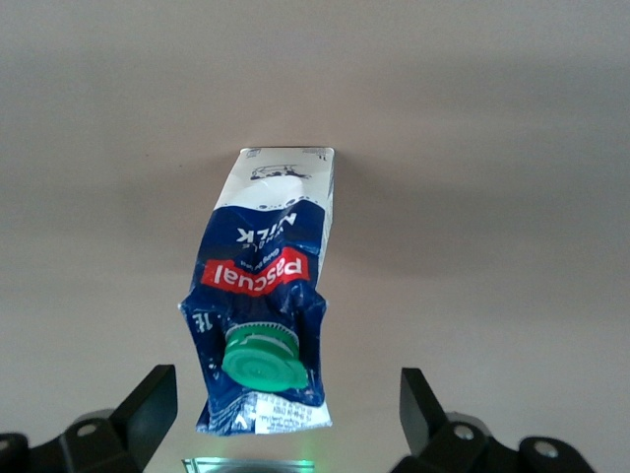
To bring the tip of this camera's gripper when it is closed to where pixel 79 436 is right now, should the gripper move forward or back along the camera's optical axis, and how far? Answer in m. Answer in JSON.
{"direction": "back", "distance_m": 0.062}

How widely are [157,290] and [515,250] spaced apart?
1.137ft

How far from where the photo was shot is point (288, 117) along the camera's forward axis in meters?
0.289

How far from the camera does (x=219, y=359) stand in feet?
0.517

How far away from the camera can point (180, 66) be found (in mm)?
271

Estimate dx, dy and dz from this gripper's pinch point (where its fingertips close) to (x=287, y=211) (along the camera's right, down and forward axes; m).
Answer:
(-0.005, -0.074, 0.038)

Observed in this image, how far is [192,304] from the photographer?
0.490 feet

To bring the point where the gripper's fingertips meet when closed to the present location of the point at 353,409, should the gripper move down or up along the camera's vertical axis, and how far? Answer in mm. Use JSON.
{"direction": "down", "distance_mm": 158}

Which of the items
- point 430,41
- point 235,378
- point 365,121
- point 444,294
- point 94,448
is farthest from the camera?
point 444,294

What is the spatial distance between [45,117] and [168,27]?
12.5cm

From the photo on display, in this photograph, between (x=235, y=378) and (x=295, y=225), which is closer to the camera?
(x=235, y=378)

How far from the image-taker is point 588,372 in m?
0.435

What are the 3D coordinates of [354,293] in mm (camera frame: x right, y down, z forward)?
(37, 55, 379)

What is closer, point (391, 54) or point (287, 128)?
point (391, 54)

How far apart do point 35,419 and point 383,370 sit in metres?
0.470

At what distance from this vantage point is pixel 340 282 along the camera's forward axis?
372 millimetres

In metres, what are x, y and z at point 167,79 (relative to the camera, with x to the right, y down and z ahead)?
(-0.109, -0.115, 0.275)

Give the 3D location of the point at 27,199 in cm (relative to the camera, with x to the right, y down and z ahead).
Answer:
(-25.5, -3.4, 33.1)

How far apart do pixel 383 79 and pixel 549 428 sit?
497 millimetres

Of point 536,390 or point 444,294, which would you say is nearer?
point 444,294

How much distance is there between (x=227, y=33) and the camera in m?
0.259

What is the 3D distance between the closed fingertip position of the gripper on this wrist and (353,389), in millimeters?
325

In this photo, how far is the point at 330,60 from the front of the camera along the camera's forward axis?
0.266m

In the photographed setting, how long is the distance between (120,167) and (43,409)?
1.289 ft

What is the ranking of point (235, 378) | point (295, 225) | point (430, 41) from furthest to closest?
point (430, 41)
point (295, 225)
point (235, 378)

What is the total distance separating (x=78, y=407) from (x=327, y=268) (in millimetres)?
397

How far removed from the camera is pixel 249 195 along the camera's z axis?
8.69 inches
